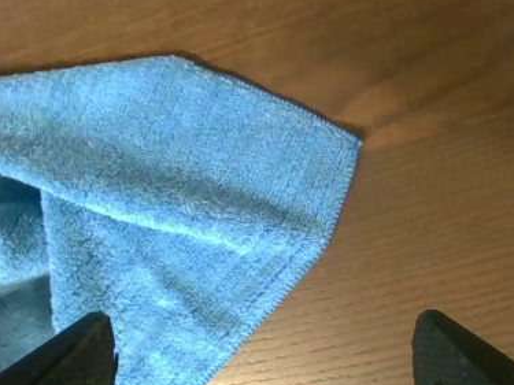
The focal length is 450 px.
Lining my fingers up with the cloth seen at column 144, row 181 takes a sideways move of 68mm to the left.
Along where the gripper points, the separation between its tips and the cloth is 167mm.
